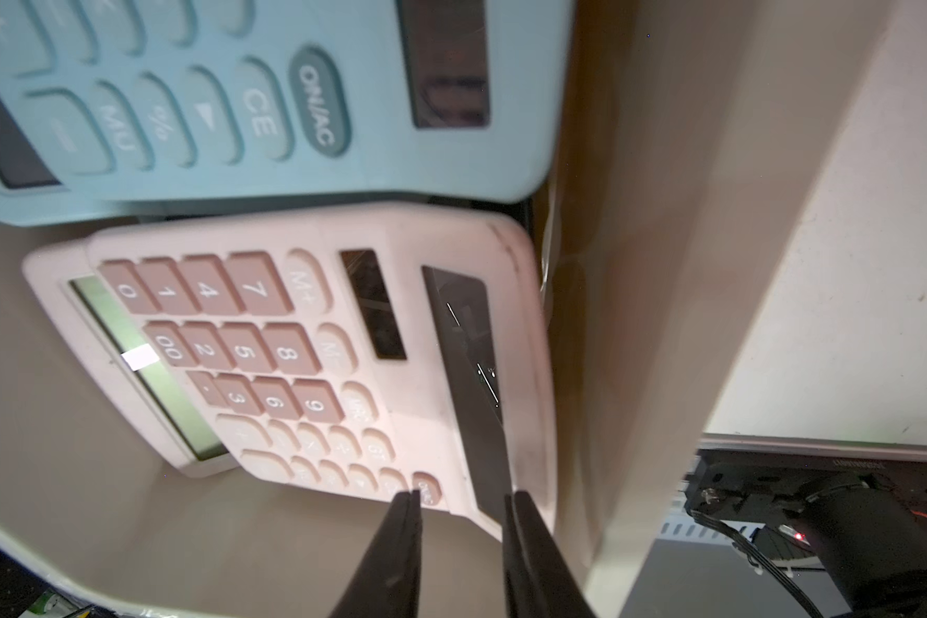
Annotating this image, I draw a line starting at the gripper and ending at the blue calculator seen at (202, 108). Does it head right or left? Left.
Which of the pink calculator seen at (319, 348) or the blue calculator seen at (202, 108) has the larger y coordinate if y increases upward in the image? The blue calculator.
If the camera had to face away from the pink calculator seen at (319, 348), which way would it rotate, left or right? Right.
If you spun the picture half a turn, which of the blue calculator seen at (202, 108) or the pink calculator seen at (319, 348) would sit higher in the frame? The pink calculator.
